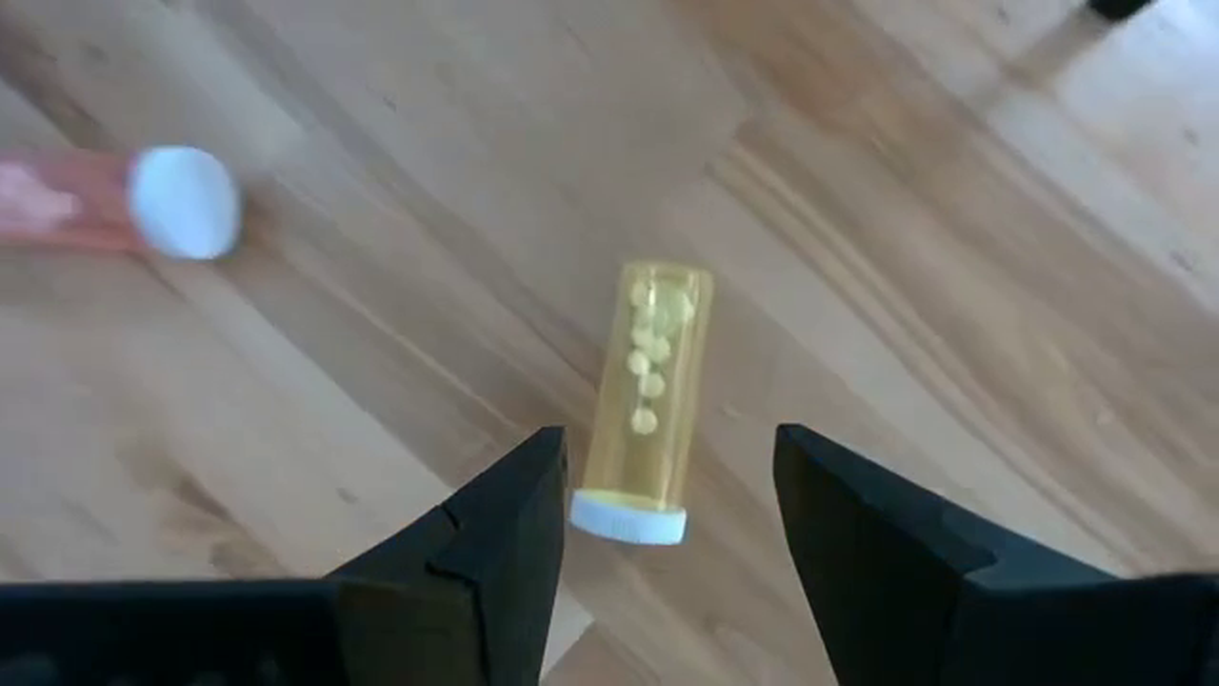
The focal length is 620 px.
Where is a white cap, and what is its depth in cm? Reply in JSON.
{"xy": [183, 199], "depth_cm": 14.5}
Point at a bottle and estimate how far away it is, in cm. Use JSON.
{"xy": [629, 507], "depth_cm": 14.9}
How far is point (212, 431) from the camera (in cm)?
16.1
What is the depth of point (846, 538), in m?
0.079
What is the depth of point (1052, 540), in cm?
15.6
